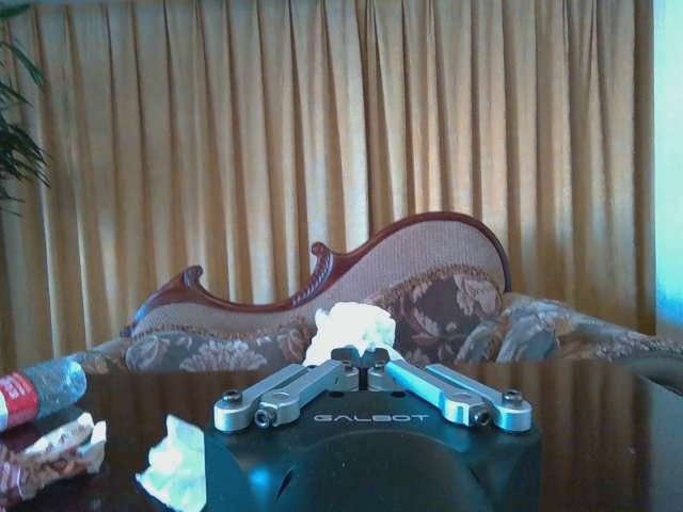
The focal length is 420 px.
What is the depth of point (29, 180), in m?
2.315
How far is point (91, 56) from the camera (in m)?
2.328
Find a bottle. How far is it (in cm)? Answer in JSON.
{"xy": [34, 392], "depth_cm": 47.8}
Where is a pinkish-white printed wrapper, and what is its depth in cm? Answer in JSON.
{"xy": [69, 450], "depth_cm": 36.8}
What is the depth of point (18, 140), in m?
1.836
